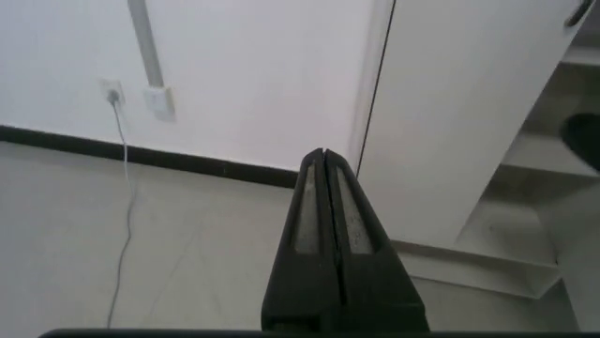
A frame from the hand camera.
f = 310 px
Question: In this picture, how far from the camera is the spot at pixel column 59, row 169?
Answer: Approximately 32.7 inches.

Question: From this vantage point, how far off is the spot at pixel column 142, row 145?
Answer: Approximately 32.4 inches.

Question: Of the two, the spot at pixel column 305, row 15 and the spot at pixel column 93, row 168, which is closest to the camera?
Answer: The spot at pixel column 305, row 15.

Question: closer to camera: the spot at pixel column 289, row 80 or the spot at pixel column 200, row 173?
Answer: The spot at pixel column 289, row 80.

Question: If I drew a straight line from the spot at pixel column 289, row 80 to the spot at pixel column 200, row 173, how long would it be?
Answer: Approximately 14.2 inches.

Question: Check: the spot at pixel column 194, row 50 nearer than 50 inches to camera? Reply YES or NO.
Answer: YES.

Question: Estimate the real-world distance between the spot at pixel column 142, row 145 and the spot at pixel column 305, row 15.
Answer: Approximately 21.5 inches.

